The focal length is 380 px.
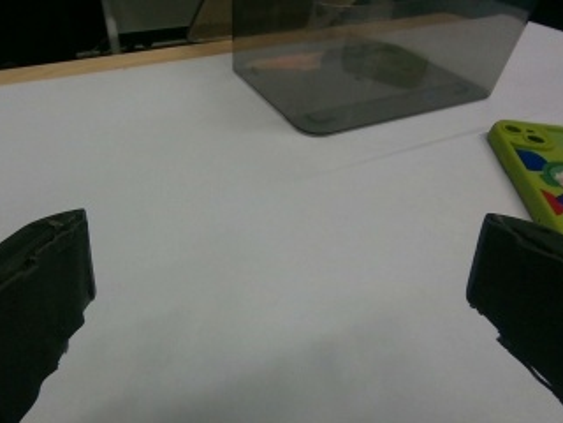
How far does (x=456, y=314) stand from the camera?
0.653ft

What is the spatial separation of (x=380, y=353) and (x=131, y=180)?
18.4 cm

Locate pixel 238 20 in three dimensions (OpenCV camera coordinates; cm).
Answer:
(-4.1, -17.9, 35.3)

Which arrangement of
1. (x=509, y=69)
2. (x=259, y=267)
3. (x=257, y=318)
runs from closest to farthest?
(x=257, y=318)
(x=259, y=267)
(x=509, y=69)

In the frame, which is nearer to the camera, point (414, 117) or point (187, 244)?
point (187, 244)

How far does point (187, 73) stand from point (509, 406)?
366mm

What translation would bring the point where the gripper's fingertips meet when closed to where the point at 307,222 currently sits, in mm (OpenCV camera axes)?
(16, 0, 124)

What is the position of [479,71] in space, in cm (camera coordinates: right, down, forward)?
(17.7, -12.6, 36.1)

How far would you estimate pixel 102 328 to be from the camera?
168mm

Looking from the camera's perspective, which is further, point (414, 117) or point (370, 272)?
point (414, 117)

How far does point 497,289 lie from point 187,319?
13.3 cm

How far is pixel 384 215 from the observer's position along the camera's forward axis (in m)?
0.249

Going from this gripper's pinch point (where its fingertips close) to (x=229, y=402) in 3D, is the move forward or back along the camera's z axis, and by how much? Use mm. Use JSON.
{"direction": "forward", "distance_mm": 40}

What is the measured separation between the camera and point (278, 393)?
158mm

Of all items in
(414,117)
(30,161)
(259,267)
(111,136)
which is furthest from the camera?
(414,117)

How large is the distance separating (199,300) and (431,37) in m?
0.263

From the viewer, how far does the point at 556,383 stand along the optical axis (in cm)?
7.5

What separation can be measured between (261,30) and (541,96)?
0.974ft

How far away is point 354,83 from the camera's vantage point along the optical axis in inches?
11.56

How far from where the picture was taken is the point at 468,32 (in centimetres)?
32.0

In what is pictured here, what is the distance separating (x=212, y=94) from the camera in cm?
35.3

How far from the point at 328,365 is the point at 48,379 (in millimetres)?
119

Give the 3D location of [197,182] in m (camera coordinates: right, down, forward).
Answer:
(-0.057, -0.020, 0.255)

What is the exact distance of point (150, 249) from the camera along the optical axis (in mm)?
207

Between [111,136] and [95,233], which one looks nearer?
[95,233]

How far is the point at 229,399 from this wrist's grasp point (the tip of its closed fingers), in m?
0.083

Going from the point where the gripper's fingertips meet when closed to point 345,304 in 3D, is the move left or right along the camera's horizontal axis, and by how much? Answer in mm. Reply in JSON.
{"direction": "right", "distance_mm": 33}
